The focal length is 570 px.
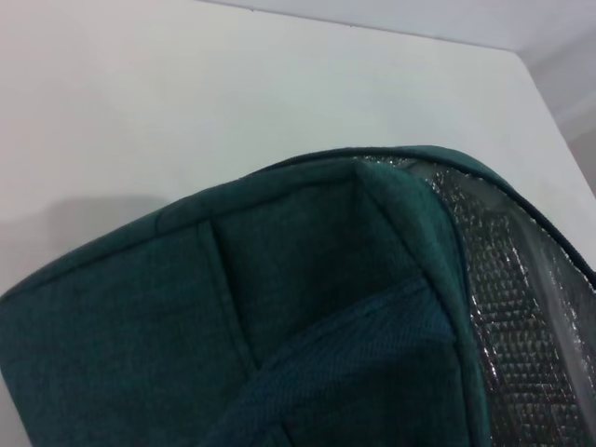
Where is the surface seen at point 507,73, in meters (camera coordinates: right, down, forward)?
(0.306, -0.217, 0.812)

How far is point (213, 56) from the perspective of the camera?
0.466m

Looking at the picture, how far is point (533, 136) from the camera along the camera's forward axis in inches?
30.71

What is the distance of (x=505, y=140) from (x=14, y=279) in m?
0.609

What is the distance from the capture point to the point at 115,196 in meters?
0.361

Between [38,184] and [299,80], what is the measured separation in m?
0.265

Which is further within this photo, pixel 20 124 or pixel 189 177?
pixel 189 177

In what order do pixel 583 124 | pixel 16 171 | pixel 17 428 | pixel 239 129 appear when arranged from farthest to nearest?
pixel 583 124, pixel 239 129, pixel 16 171, pixel 17 428

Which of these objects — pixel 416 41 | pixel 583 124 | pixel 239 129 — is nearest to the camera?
pixel 239 129

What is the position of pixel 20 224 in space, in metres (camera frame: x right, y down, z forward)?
(-0.151, -0.001, 0.319)

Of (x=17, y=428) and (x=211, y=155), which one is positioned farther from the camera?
(x=211, y=155)

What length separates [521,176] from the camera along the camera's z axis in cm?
71.2

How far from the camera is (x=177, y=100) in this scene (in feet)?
1.395

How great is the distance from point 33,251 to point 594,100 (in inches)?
51.03

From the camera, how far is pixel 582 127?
1511 mm

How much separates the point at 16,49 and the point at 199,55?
14.1 centimetres

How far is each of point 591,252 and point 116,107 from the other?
64.0cm

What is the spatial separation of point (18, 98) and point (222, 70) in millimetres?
167

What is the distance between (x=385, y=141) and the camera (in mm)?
566

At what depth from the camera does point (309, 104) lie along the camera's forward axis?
51.7 cm

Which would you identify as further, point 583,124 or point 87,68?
point 583,124

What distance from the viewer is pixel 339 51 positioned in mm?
576

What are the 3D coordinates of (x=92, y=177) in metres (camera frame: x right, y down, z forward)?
(-0.125, -0.031, 0.357)
